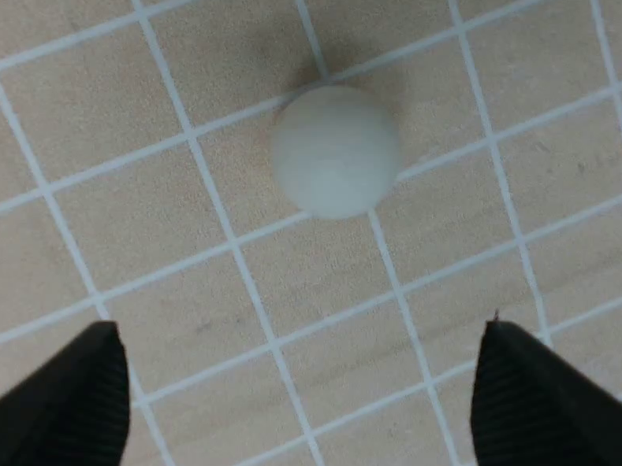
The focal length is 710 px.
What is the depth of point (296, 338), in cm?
24.7
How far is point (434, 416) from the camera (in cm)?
26.4
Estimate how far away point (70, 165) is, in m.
0.222
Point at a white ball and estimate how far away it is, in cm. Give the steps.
Position in the image: (336, 146)
Endpoints: (325, 86), (345, 217)
Size in the image = sqrt((345 - 325)^2 + (217 - 86)^2) = 133 px
True size ≈ 3.8 cm
Distance = focal length * true size / size in the image = 710 * 3.8 / 133 = 20.3 cm
